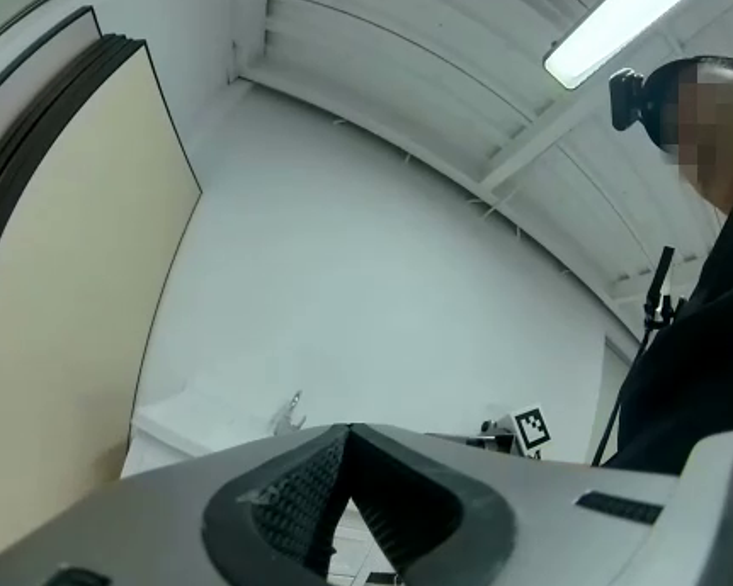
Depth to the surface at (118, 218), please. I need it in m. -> It's roughly 0.660 meters from the lens.
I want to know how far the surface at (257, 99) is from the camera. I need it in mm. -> I'd say 1567 millimeters.
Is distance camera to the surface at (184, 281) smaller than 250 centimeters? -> yes
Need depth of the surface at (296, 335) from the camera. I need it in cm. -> It's about 130.3 centimeters away.
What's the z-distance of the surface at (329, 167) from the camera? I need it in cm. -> That's 161.0 centimeters.
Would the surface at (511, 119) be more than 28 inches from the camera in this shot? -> yes
